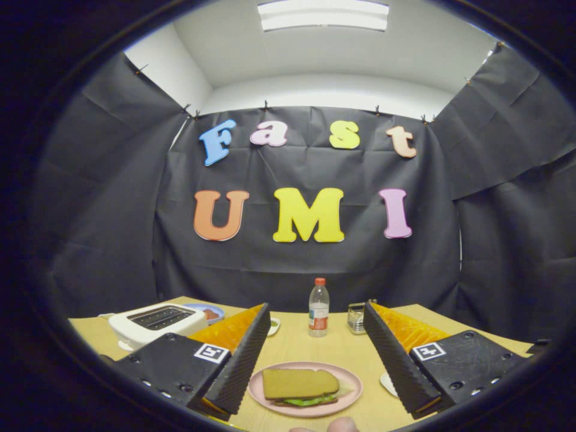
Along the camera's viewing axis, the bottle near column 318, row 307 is 50.8 centimetres out.
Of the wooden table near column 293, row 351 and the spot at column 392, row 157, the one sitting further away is the spot at column 392, row 157.
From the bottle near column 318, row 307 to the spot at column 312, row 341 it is 13.5 centimetres.
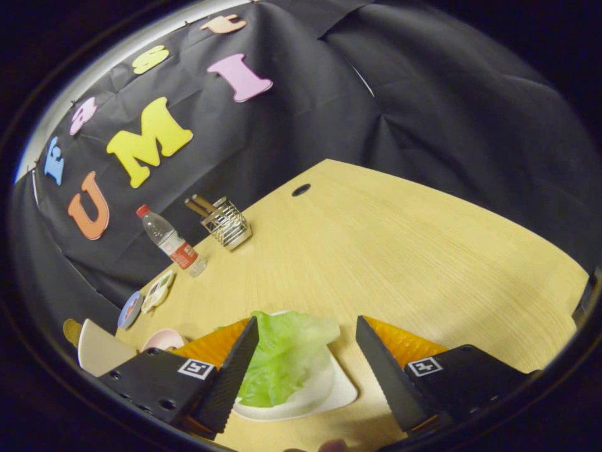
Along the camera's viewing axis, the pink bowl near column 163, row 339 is 25.4 centimetres out.
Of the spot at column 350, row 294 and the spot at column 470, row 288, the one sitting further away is the spot at column 350, row 294.
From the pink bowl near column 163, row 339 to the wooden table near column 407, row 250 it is 45.1 centimetres.
